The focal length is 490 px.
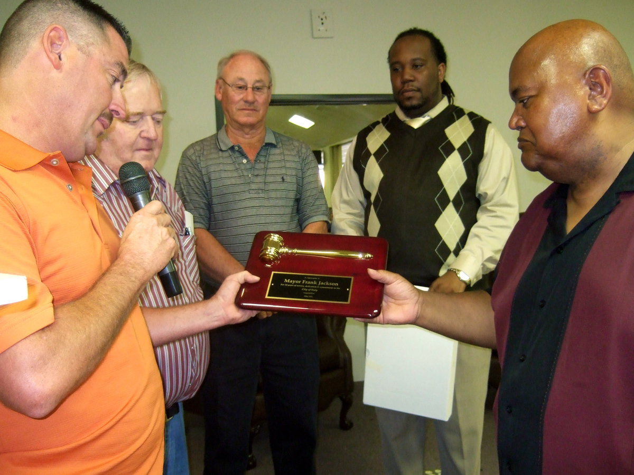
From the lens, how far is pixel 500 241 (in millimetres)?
2074

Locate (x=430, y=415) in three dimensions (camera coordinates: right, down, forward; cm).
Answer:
(45, 71, 195)

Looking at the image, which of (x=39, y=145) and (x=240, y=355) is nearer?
(x=39, y=145)

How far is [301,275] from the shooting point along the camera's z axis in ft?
4.72

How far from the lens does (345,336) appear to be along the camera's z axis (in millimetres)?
3965

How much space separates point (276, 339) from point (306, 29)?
2.47m

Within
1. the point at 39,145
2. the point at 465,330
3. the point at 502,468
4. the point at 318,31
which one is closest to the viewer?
the point at 39,145

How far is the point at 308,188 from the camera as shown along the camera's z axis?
2322mm

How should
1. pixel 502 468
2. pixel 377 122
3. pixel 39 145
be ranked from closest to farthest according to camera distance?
1. pixel 39 145
2. pixel 502 468
3. pixel 377 122

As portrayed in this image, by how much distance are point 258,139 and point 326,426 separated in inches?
79.5

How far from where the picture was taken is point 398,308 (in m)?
1.50

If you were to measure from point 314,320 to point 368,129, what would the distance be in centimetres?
97

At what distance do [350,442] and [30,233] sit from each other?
8.72ft

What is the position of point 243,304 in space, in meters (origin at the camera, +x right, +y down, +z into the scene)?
(-0.21, 0.19, 1.39)

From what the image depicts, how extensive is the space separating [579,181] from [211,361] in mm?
1528

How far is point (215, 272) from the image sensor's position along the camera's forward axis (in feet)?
6.81

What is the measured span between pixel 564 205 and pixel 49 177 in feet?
3.94

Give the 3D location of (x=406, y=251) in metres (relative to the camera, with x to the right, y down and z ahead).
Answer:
(0.38, 0.06, 2.11)

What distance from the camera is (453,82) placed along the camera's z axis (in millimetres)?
3814

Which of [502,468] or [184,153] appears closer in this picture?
[502,468]

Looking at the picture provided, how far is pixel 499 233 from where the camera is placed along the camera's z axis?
2.08 meters

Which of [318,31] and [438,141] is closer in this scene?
[438,141]

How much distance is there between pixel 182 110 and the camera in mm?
3473
